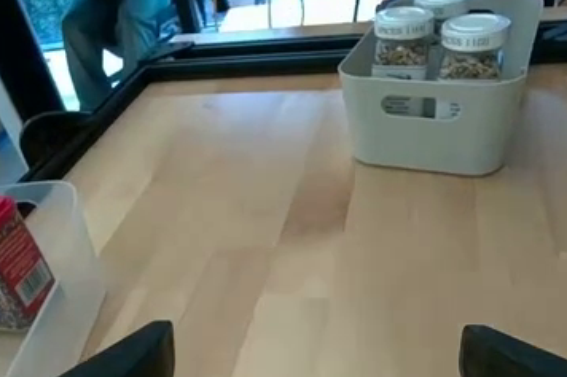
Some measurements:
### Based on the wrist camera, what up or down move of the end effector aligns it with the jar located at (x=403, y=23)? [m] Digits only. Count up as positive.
+0.090

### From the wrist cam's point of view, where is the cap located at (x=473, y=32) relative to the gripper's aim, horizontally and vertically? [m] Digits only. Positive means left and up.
(-0.134, +0.081)

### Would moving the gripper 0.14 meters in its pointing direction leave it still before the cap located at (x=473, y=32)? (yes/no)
yes

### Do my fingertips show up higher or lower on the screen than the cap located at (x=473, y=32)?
lower

